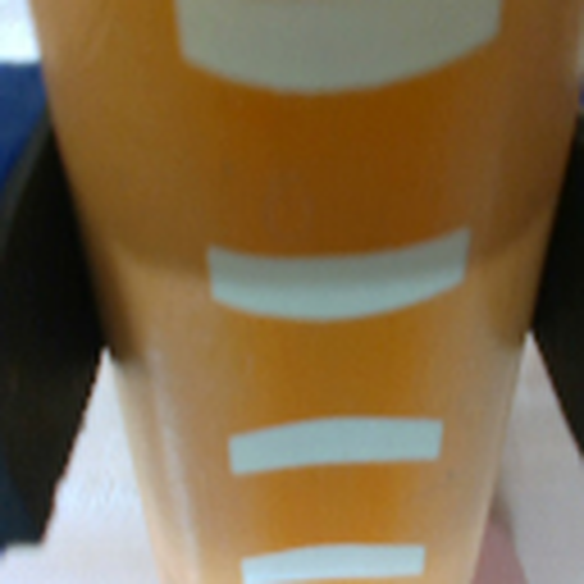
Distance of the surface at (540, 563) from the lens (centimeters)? 15.1 centimetres
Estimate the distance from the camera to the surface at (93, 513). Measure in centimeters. 14.3 centimetres
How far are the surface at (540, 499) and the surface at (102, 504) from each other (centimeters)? 10.8 centimetres
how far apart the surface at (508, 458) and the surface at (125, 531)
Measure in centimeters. 9.6 centimetres
